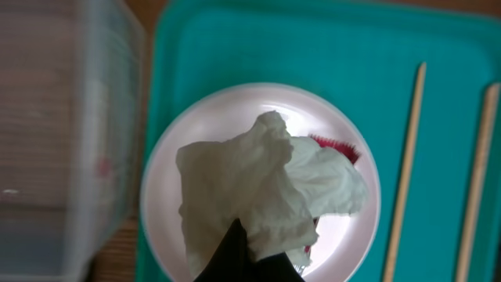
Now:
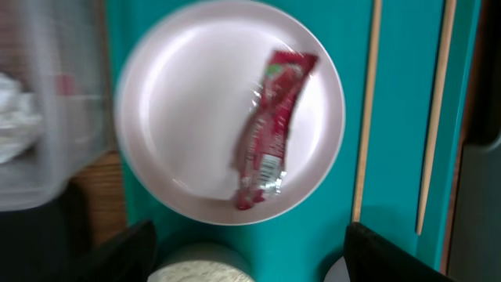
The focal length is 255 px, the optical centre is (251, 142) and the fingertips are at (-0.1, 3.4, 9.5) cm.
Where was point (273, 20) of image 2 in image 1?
[309, 107]
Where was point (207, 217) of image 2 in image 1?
out of view
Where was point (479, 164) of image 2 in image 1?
out of view
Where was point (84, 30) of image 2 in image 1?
[127, 101]
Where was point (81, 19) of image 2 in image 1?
[126, 89]
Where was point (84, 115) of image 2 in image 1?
[112, 189]
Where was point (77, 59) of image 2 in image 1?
[117, 135]
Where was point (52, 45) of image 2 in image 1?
[99, 130]
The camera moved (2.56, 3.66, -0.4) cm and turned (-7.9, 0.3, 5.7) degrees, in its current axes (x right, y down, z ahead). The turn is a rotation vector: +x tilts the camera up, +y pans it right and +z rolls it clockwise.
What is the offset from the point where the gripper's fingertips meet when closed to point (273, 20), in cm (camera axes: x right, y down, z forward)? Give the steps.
Same point in image 1: (309, 107)
Lens distortion: small
With the camera's turn undone = (309, 107) rotated by (7.9, -0.3, -5.7) degrees = (304, 65)
Shift in y = 65 - 20 = 45 px
Pixels from centre = 65 - 142 = -77 px
Depth = (focal length * move down - pixels from centre * move ahead) / shift = (255 * 3.66 - (-77) * (-0.4)) / 45 = (933.3 - 30.8) / 45 = 902.5 / 45 = 20.1 cm
Right of the camera = (x - centre x) * depth / focal length = (273 - 251) * 20.1 / 255 = 1.7 cm
Down from the camera = (y - centre y) * depth / focal length = (20 - 142) * 20.1 / 255 = -9.6 cm
From the fingertips = (right, down, depth) - fingertips = (1.7, -9.6, 20.1) - (-0.1, 3.4, 9.5) = (1.8, -13.0, 10.6) cm
Between the fingers? no
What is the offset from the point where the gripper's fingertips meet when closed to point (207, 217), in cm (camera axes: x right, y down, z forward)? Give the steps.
Same point in image 1: out of view, so can't triangulate
Estimated depth ≈ 22.8 cm
Right of the camera = (x - centre x) * depth / focal length = (207 - 251) * 22.8 / 255 = -3.9 cm
Down from the camera = (y - centre y) * depth / focal length = (217 - 142) * 22.8 / 255 = 6.7 cm
From the fingertips = (right, down, depth) - fingertips = (-3.9, 6.7, 22.8) - (-0.1, 3.4, 9.5) = (-3.8, 3.3, 13.3) cm
Between the fingers? no
